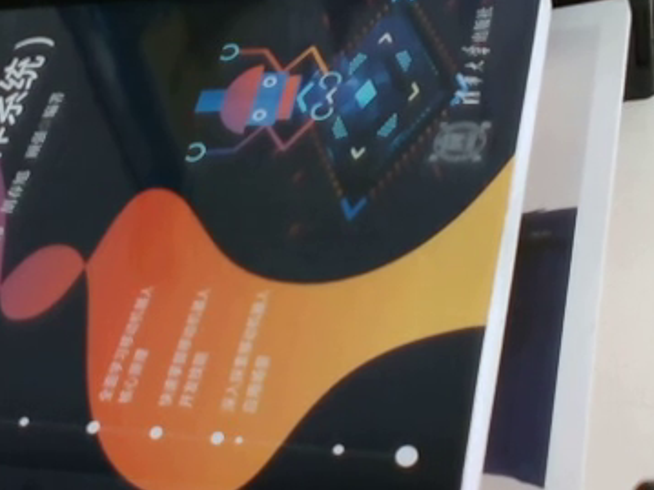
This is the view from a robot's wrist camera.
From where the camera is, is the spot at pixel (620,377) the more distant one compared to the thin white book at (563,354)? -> Yes.
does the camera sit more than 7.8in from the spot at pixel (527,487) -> Yes.
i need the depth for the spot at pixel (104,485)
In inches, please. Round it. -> 10
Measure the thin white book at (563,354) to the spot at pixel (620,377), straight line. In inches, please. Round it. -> 2
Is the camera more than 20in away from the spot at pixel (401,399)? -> No.
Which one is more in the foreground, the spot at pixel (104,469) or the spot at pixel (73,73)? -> spot at pixel (104,469)
